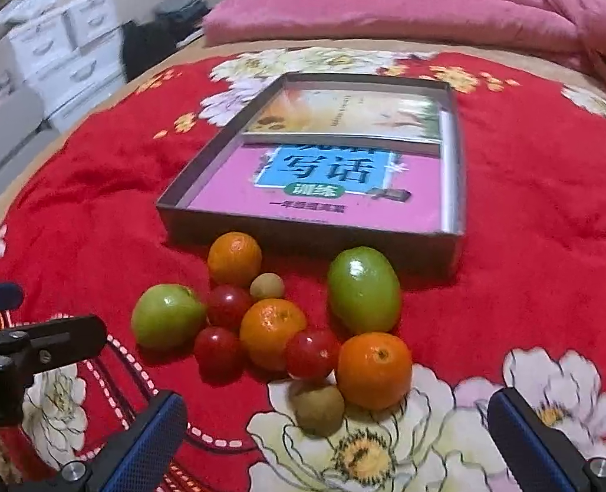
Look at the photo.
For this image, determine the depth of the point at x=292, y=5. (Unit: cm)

75.5 cm

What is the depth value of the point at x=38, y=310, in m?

0.263 m

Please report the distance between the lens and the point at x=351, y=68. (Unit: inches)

20.2 in

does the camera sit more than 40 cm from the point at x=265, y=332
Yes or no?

no

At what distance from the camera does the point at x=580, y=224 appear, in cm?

24.0 cm

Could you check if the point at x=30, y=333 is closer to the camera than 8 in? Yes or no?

yes

